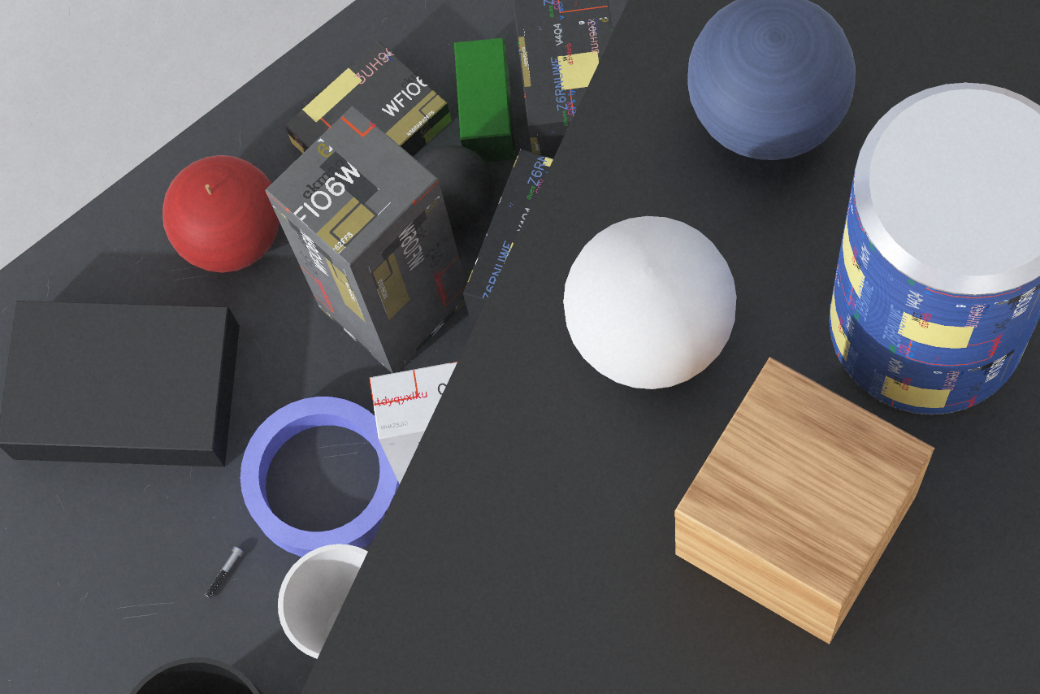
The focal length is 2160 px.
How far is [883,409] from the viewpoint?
2.367 feet

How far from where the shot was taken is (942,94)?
62.4 centimetres

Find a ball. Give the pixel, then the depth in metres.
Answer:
(771, 77), 0.705 metres

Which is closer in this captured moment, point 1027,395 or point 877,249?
point 877,249

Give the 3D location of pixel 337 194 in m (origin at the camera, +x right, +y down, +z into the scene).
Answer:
(-0.103, -0.086, 1.212)

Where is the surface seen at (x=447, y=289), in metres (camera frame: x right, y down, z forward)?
(-0.045, -0.036, 1.349)

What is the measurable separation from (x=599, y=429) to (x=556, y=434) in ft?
0.048

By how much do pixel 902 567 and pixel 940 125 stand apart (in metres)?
0.159

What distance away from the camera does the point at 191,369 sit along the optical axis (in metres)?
1.352

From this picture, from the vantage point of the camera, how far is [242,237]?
1.360m

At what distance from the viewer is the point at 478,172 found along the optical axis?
137.1 centimetres

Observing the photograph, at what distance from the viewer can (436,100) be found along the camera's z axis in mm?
1411

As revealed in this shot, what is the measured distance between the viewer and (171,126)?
1.884 metres

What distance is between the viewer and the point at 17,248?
1.864 meters

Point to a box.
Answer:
(371, 238)

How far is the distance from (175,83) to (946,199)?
130.0cm

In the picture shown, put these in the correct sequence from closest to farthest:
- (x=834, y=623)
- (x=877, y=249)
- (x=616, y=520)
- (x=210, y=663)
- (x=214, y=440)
1. (x=877, y=249)
2. (x=834, y=623)
3. (x=616, y=520)
4. (x=210, y=663)
5. (x=214, y=440)

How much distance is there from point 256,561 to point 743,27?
2.364ft

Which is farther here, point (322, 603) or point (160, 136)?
point (160, 136)
